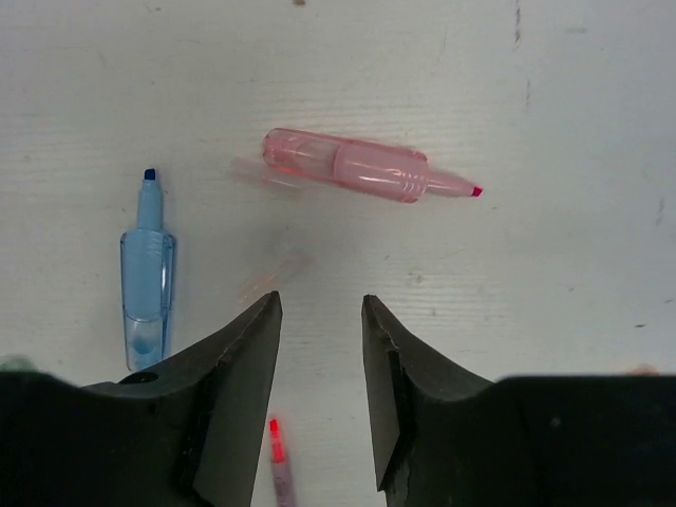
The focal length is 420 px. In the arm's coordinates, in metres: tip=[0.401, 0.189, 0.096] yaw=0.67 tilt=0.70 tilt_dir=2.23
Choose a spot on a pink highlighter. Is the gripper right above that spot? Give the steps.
Pink highlighter: at (395, 173)
Going straight down, the gripper lands at: (326, 261)
Gap right in the image: about 0.035 m
Gap up in the image: about 0.049 m
Image right, in the arm's axes = (cos(yaw), sin(yaw)) = (cos(0.67), sin(0.67)) = (0.784, 0.621)
Image up, in the arm's axes = (-sin(yaw), cos(yaw)) = (-0.621, 0.784)
Move = gap right * image right + gap up * image up = 0.035 * (0.784, 0.621) + 0.049 * (-0.621, 0.784) = (-0.003, 0.060) m
Goal = tip + move = (0.401, 0.189) + (-0.003, 0.060) = (0.398, 0.249) m
Length of the move = sqrt((-0.003)^2 + 0.060^2) = 0.060 m
Lined up (within 0.02 m)? 0.060 >= 0.02, so no
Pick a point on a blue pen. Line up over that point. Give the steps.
Blue pen: at (146, 245)
Going straight down, the gripper lands at: (326, 261)
Gap right in the image: about -0.093 m
Gap up in the image: about 0.011 m
Image right, in the arm's axes = (cos(yaw), sin(yaw)) = (cos(0.67), sin(0.67)) = (0.784, 0.621)
Image up, in the arm's axes = (-sin(yaw), cos(yaw)) = (-0.621, 0.784)
Move = gap right * image right + gap up * image up = -0.093 * (0.784, 0.621) + 0.011 * (-0.621, 0.784) = (-0.080, -0.049) m
Goal = tip + move = (0.401, 0.189) + (-0.080, -0.049) = (0.321, 0.140) m
Length of the move = sqrt((-0.080)^2 + (-0.049)^2) = 0.094 m
Lined up already (within 0.02 m)? 0.094 >= 0.02, so no
